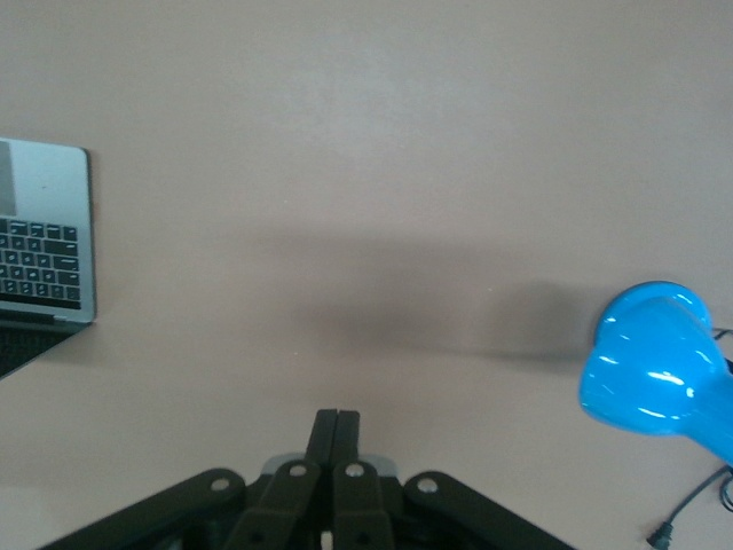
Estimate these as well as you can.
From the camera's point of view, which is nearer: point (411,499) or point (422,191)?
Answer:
Point (411,499).
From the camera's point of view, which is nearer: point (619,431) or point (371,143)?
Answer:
Point (371,143).
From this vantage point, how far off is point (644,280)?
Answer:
541 millimeters.
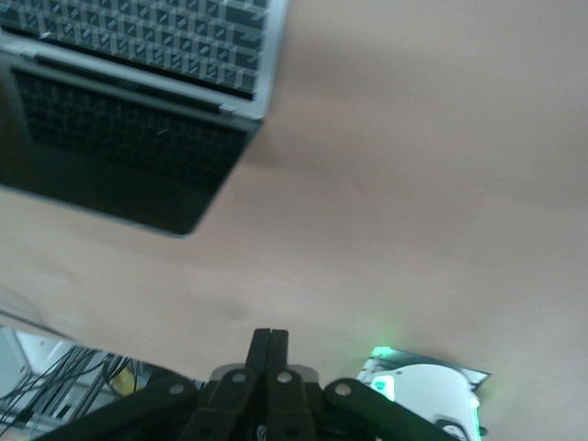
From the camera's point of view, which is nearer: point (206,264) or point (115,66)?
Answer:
Point (115,66).
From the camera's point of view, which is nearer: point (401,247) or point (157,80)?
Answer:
Point (157,80).
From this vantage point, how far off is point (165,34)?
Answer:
344 millimeters.
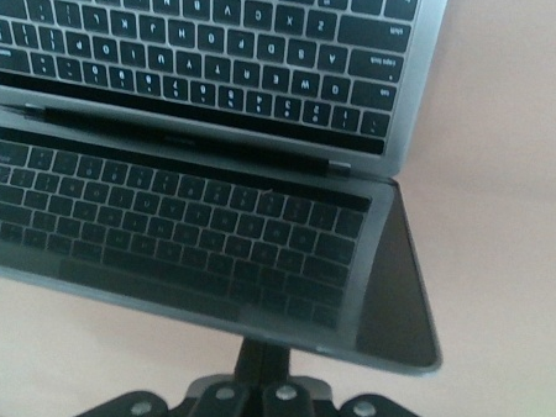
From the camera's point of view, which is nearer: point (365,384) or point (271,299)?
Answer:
Point (271,299).
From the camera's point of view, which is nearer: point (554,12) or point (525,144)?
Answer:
Point (554,12).
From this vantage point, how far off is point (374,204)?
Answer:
272 millimeters.
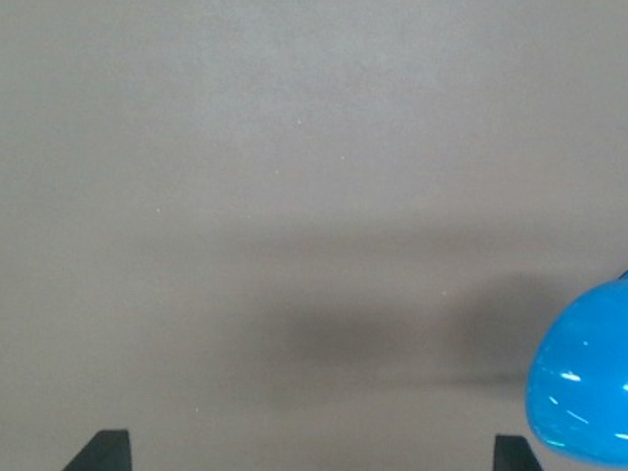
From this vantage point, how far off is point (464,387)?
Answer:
575 millimeters.
